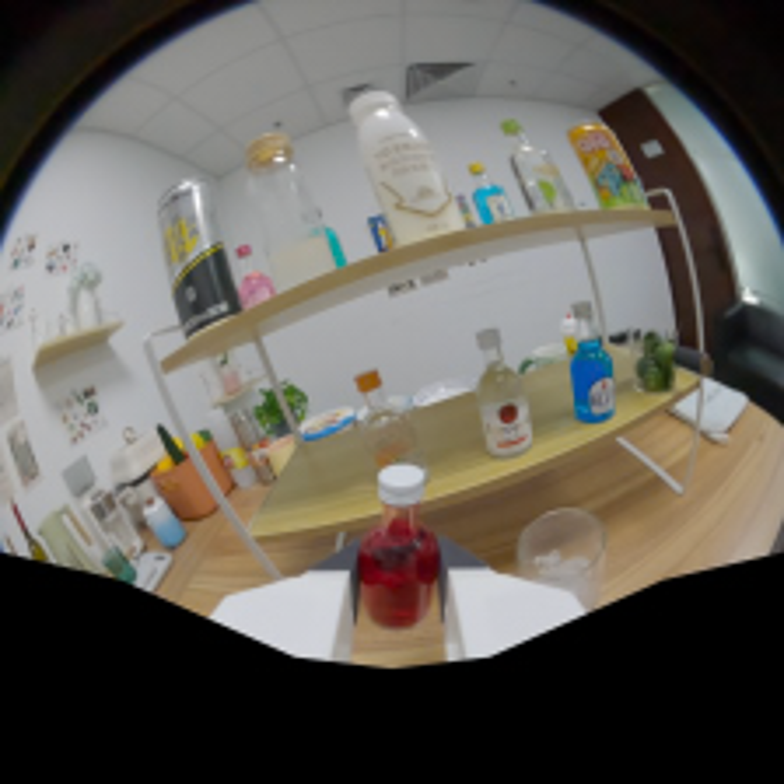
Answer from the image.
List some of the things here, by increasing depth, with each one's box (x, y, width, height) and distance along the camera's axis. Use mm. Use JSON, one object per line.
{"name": "clear glass liquor bottle", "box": [500, 119, 74, 95], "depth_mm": 158}
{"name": "white milk bottle", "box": [350, 91, 116, 154], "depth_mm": 159}
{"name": "bottle with orange cap", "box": [245, 133, 91, 161], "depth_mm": 177}
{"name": "black beverage can", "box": [158, 178, 84, 158], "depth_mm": 185}
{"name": "clear drinking glass", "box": [518, 508, 88, 104], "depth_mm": 189}
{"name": "blue liquid bottle", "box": [570, 301, 46, 123], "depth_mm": 205}
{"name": "clear glass liquor bottle", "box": [476, 329, 56, 129], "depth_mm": 209}
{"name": "bottle with orange cap", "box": [354, 371, 73, 98], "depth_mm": 214}
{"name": "blue liquid bottle", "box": [469, 161, 45, 63], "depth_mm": 254}
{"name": "two-tier wooden shelf", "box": [147, 210, 553, 368], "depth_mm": 286}
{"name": "small pink bottle", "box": [234, 245, 42, 63], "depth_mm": 290}

